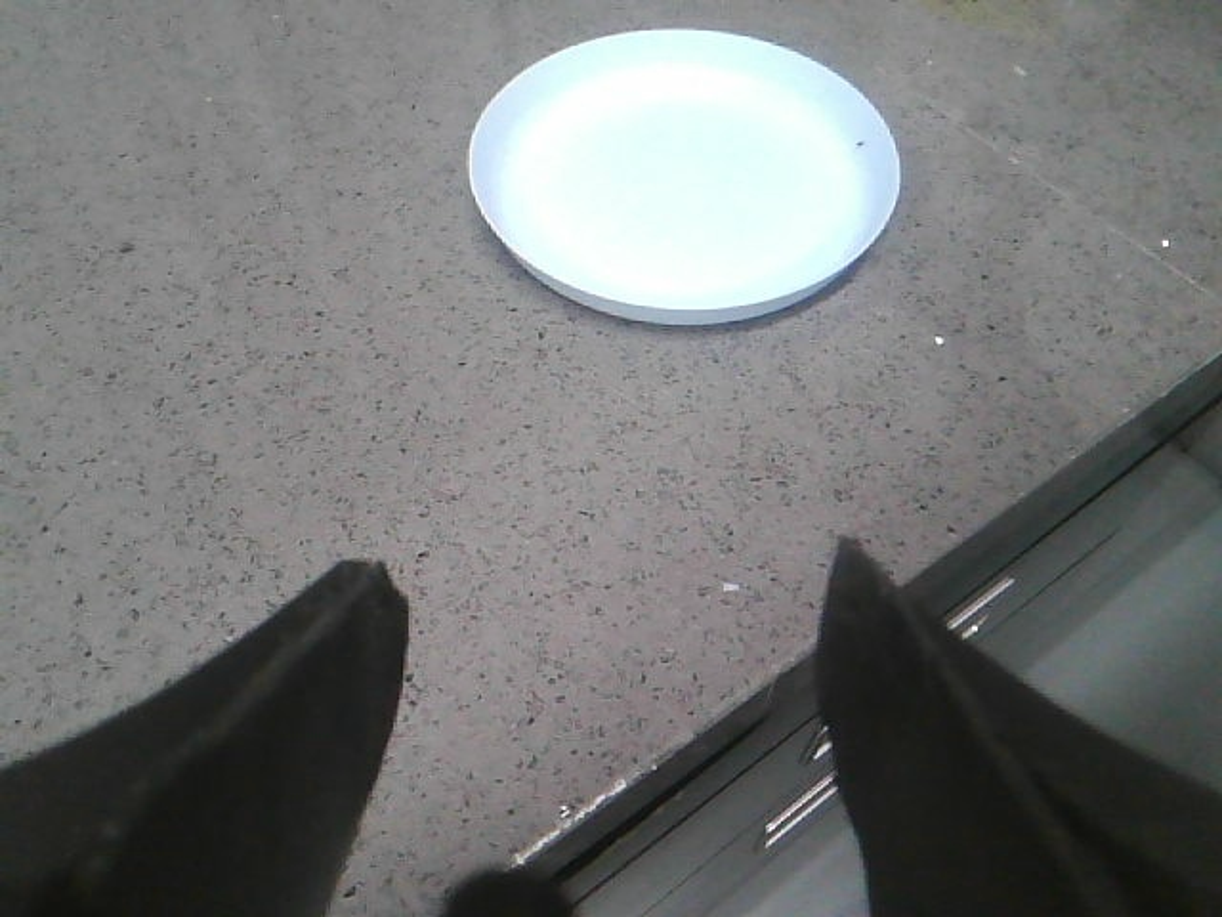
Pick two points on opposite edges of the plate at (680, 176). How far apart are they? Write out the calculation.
Physical size ≈ 18.1 cm
Opposite edges: (470, 177), (898, 177)
Apparent size = 898 − 470 = 428 px
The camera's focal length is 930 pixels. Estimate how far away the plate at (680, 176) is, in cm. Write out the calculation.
Depth = focal length × physical size ÷ apparent size = 930 × 18.1 ÷ 428 = 39.3 cm
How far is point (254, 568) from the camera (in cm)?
31.0
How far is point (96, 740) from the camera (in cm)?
7.4
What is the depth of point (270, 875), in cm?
8.5
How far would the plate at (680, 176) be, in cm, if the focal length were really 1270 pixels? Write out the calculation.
Depth = focal length × physical size ÷ apparent size = 1270 × 18.1 ÷ 428 = 53.7 cm
